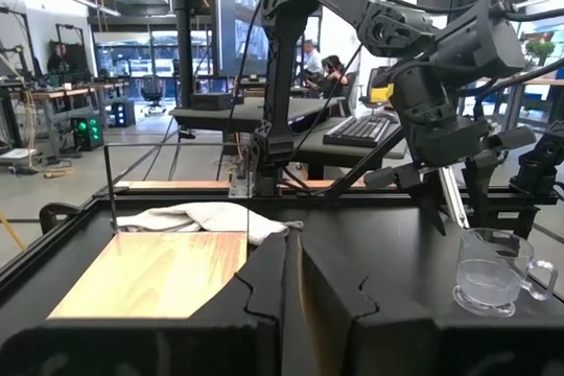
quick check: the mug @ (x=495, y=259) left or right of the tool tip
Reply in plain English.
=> The mug @ (x=495, y=259) is positioned to the gripper's right.
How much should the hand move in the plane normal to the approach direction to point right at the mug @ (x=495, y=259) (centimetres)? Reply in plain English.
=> To center the mug @ (x=495, y=259) on the tool axis, the gripper moves 26.2 cm to the right and 15.2 cm down.
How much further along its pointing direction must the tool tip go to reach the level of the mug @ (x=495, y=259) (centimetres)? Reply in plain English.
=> Only counting the approach direction, the mug @ (x=495, y=259) is forward of the fingertip plane by 24.3 cm.
